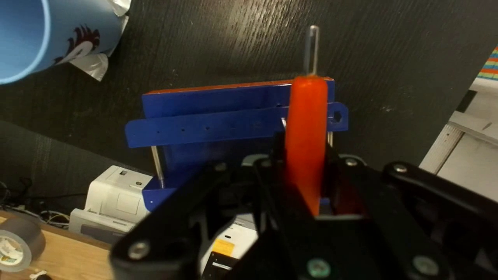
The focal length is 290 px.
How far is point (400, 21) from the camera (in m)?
0.314
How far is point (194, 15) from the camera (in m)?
0.308
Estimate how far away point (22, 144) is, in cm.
104.9
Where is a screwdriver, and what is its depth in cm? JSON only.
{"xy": [306, 117], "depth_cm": 14.2}
